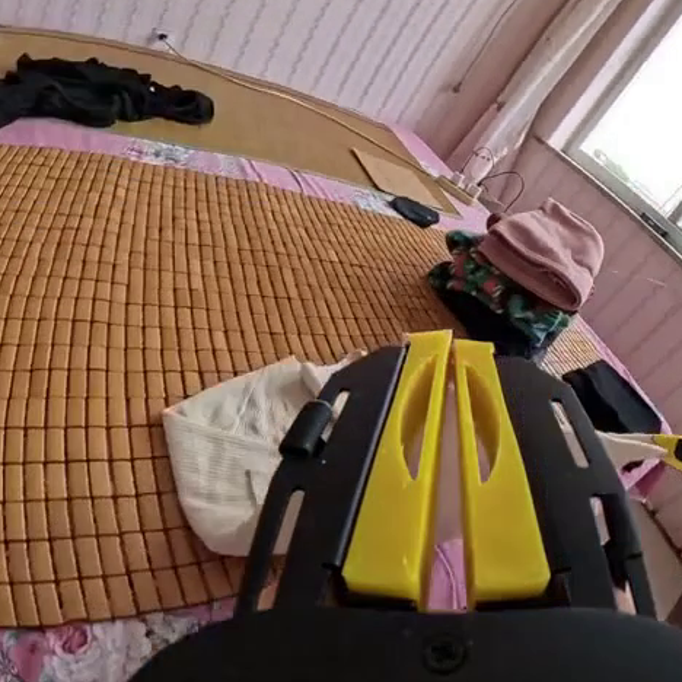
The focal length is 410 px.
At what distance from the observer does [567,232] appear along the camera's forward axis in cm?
88.3

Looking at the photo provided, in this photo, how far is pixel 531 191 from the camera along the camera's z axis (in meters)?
2.024

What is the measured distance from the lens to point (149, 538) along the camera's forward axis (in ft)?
1.263

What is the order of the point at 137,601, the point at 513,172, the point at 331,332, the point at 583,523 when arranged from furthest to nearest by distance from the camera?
the point at 513,172
the point at 331,332
the point at 137,601
the point at 583,523

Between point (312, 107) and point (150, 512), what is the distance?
175.4 centimetres

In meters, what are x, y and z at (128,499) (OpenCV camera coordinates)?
(-0.234, 0.163, 0.404)

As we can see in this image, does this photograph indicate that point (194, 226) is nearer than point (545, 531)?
No

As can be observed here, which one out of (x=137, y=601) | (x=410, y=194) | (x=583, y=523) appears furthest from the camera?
(x=410, y=194)

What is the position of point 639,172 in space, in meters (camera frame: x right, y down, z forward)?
(1.509, -0.908, 1.640)

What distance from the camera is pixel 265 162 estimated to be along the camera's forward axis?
109.4cm

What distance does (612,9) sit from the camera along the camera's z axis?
145.7 centimetres

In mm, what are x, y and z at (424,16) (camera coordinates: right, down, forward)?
(307, -1608, 1636)

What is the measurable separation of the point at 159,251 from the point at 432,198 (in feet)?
3.543

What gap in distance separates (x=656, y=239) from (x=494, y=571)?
2.035 meters

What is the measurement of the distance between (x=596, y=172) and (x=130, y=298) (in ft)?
7.342

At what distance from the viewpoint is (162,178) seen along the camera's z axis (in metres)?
0.836

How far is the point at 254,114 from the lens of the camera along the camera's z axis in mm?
1328

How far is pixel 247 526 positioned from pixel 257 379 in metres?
0.220

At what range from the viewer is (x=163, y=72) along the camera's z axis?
1303 millimetres

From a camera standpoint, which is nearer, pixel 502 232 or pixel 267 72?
pixel 502 232

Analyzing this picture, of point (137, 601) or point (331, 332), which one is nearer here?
point (137, 601)

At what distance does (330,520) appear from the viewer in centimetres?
7.2

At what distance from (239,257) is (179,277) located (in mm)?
136
